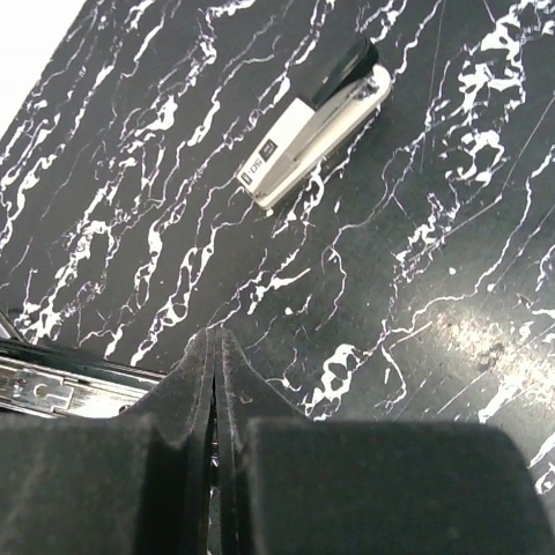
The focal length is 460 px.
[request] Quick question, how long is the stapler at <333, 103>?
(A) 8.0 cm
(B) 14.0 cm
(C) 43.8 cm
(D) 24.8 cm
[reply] (B)
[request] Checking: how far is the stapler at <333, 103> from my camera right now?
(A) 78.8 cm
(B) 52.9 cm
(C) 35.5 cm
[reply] (C)
